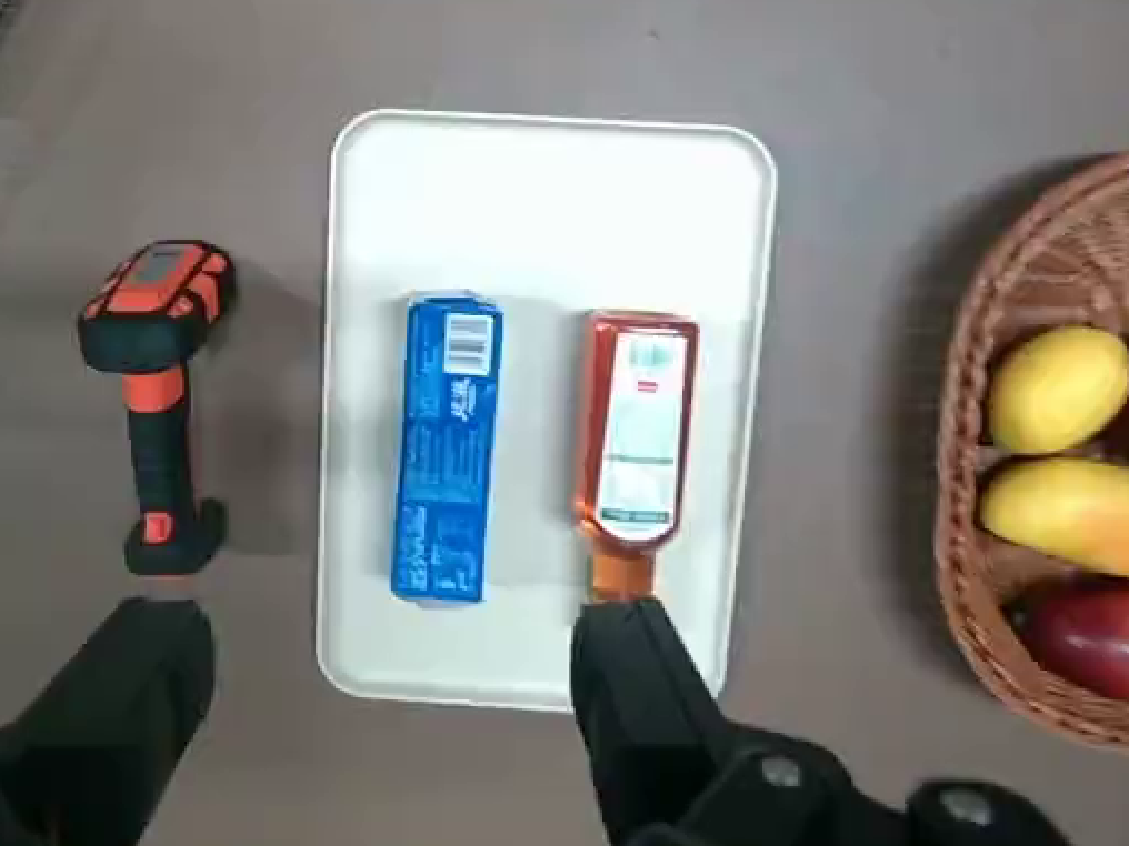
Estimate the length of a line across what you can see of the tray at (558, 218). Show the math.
Actual size ~ 37.9 cm
Edge pixels: (526, 706), (557, 118)
Size in pixels = sqrt((557 - 526)**2 + (706 - 118)**2) = 589 px
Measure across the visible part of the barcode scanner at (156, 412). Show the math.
Actual size ~ 19.3 cm
Edge pixels: (156, 243), (156, 573)
Size in pixels = 573 - 243 = 330 px
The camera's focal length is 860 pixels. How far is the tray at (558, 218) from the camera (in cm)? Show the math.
Depth = focal length * actual size / size in pixels = 860 * 37.9 / 589 = 55.3 cm
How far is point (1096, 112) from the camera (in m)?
0.496
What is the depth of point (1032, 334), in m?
0.495
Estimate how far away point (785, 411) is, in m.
0.532
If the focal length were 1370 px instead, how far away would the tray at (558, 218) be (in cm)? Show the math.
Depth = focal length * actual size / size in pixels = 1370 * 37.9 / 589 = 88.2 cm
